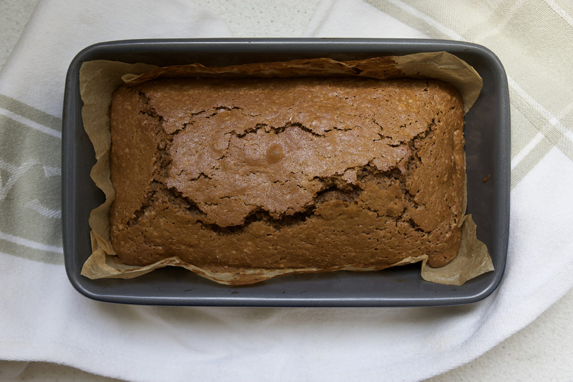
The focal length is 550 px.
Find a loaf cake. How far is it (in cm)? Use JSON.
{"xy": [287, 171], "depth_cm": 30.2}
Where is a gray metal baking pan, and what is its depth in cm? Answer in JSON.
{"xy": [295, 286], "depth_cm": 32.1}
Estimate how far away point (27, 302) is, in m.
0.339
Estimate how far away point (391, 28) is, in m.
0.347
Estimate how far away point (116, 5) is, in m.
0.337
